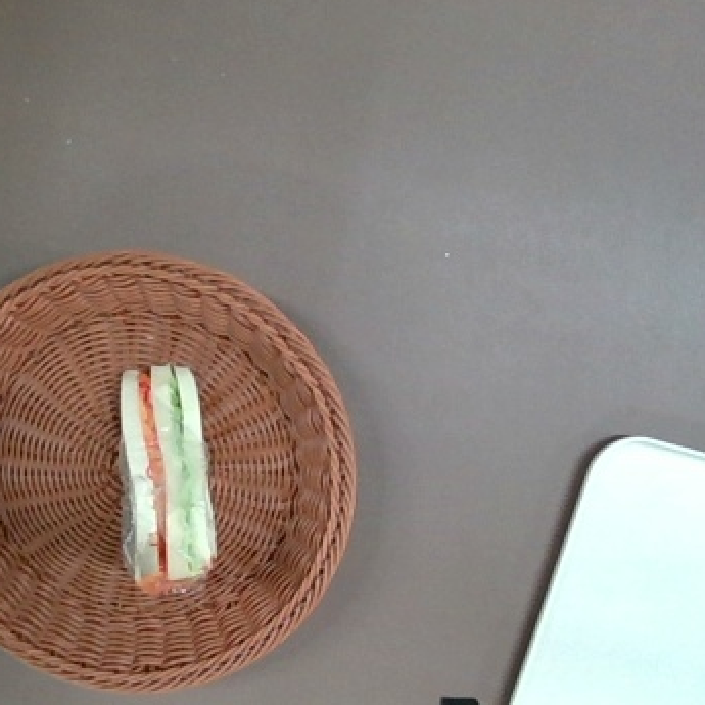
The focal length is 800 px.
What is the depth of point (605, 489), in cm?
56.7
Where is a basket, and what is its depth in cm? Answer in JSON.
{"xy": [3, 569], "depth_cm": 56.1}
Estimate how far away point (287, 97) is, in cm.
52.6
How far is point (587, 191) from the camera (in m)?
0.535
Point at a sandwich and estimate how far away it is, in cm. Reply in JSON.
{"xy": [170, 473], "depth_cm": 48.6}
